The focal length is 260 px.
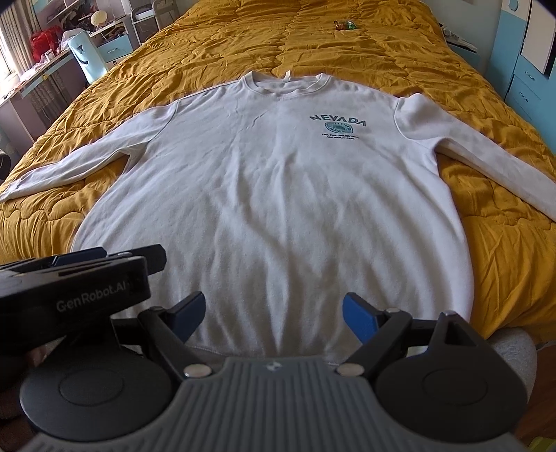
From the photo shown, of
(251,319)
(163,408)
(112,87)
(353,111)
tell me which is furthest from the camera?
(112,87)

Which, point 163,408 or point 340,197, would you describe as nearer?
point 163,408

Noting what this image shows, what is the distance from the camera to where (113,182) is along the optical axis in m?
0.383

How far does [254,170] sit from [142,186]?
16.5 cm

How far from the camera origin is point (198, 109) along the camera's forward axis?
0.476 m

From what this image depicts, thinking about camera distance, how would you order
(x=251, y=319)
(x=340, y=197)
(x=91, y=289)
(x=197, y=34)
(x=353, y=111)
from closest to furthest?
(x=91, y=289)
(x=251, y=319)
(x=340, y=197)
(x=353, y=111)
(x=197, y=34)

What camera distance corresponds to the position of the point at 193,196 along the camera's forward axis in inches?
11.65

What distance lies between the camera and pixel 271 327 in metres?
0.225

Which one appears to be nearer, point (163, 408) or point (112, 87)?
point (163, 408)

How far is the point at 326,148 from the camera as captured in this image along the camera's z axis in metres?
0.345

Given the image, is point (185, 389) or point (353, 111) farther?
point (353, 111)

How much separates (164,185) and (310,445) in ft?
1.109

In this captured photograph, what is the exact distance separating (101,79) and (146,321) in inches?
44.20

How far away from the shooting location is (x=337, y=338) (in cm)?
22.4

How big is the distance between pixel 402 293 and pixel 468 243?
0.325 ft

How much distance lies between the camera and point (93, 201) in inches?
13.27

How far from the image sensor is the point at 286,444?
35mm

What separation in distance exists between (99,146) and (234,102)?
298mm

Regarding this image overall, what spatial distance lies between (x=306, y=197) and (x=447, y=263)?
0.538 ft

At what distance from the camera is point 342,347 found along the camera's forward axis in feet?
0.730

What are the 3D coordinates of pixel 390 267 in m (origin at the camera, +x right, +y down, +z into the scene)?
(0.109, 0.031, 0.229)

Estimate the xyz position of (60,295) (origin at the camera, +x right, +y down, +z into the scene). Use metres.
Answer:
(-0.081, 0.023, 0.071)

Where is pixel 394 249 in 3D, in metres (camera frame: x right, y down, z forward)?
(0.116, 0.014, 0.235)
